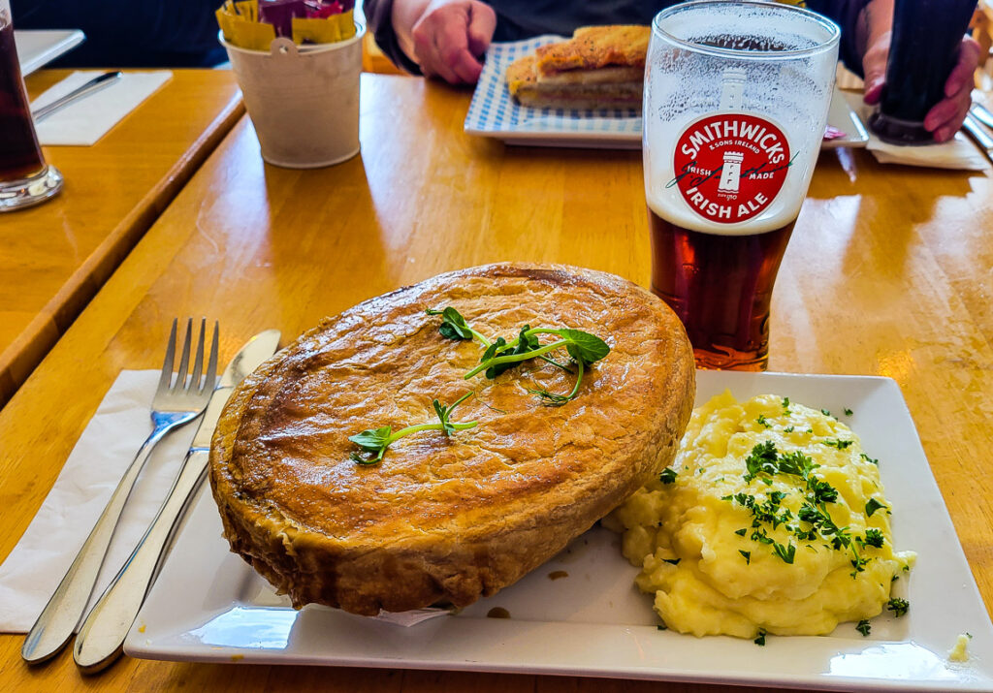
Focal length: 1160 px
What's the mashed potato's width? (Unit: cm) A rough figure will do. I'd say 10 centimetres.
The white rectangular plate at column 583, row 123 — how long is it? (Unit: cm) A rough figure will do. I'd guess 27 centimetres.
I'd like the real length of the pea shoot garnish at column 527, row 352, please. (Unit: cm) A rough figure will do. That's around 7 centimetres.
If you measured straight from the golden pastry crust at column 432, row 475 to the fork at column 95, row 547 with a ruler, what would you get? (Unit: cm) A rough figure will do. They're about 14 centimetres apart.
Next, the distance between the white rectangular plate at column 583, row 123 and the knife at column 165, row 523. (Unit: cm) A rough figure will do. They're about 44 centimetres apart.
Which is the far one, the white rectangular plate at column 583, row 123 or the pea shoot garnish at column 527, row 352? My answer is the white rectangular plate.
